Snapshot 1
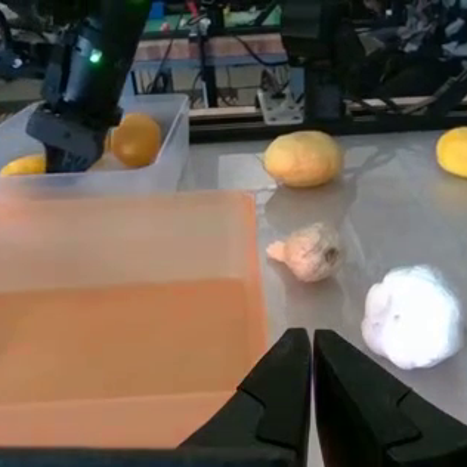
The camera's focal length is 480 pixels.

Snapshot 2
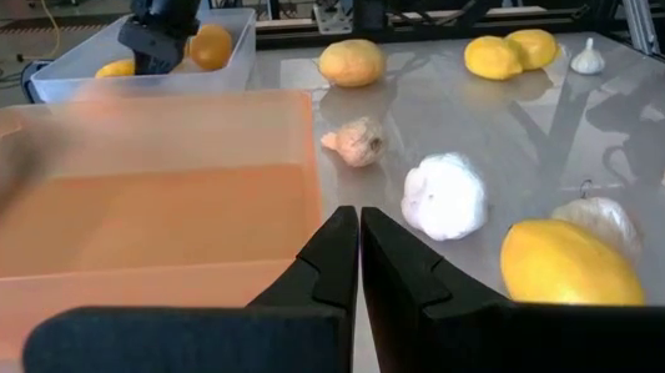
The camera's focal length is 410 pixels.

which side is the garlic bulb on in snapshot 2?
right
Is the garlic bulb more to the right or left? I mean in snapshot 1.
right
